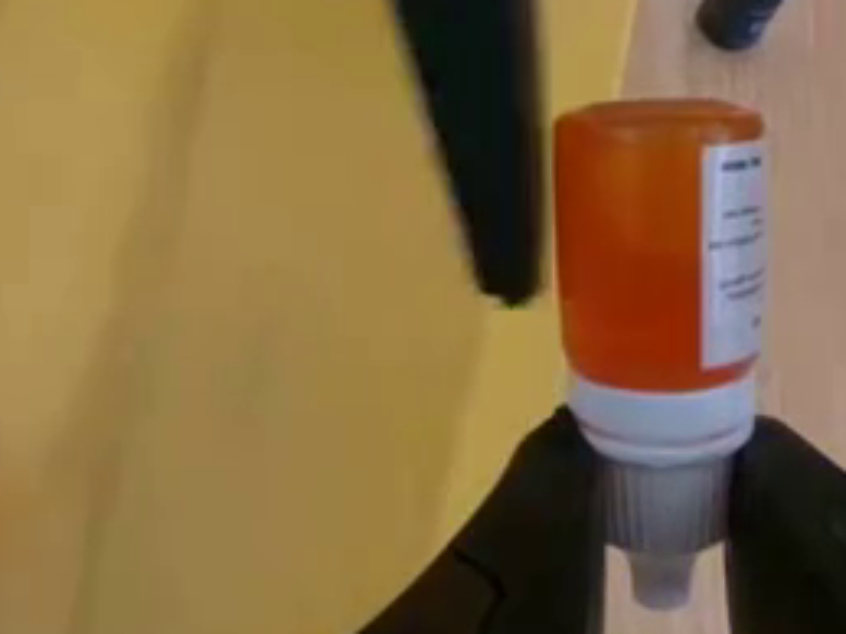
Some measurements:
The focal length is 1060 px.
- I'd like the real length of the small orange bottle @ 658,158, please. I need it in inches. No need to be exact.
= 2
